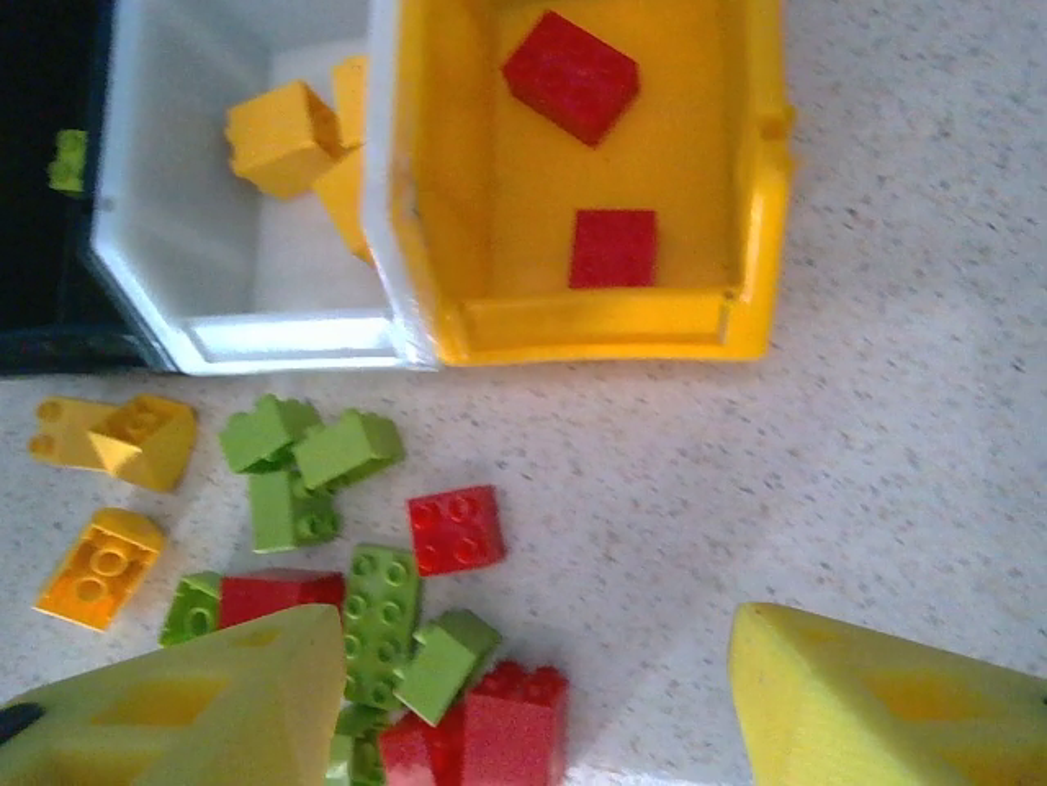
(1) If the yellow bin near (478, 184) were picked up and set down at the orange lego near (100, 573), which way would it have moved across the image: left or right?
Solution: left
(2) Is the orange lego near (100, 573) located up or down from the yellow bin near (478, 184), as seen in the picture?
Solution: down
(3) Give the horizontal direction the adjoining white bin near (241, 279) has to move in to be centred in the image.
Solution: right
